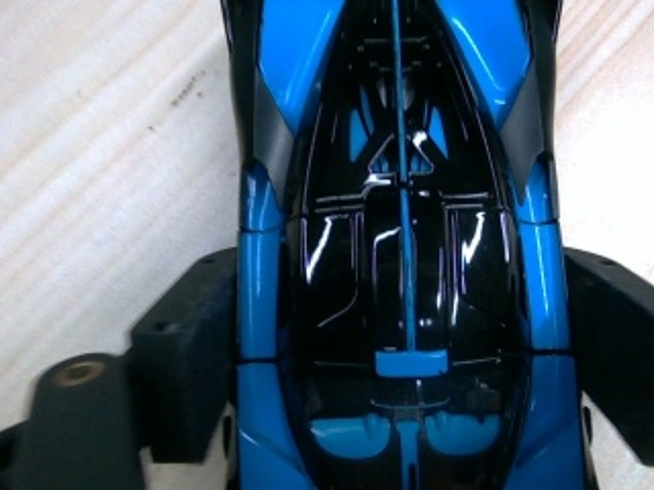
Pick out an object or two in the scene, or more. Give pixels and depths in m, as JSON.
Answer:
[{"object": "car", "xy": [403, 235], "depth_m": 0.071}]

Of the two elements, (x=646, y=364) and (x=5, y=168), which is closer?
(x=646, y=364)

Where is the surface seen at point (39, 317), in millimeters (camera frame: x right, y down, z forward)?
(-72, 18, 117)

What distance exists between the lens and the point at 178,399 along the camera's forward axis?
6.4 centimetres

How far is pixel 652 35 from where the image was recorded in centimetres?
11.5

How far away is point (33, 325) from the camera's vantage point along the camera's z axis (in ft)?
0.382

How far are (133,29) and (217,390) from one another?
108 millimetres

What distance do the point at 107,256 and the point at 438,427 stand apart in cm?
9.2

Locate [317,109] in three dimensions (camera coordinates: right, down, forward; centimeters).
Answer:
(-0.1, -2.3, 7.7)

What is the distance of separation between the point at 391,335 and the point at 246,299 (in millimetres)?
26

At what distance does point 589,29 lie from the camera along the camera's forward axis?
0.384ft

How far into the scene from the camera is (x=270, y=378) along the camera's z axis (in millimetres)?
74

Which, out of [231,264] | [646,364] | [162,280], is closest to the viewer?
[646,364]

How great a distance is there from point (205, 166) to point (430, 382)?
3.23 inches

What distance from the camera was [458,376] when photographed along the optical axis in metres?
0.069

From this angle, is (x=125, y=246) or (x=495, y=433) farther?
(x=125, y=246)

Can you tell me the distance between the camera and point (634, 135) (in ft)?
0.363

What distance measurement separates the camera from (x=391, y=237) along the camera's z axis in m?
0.071
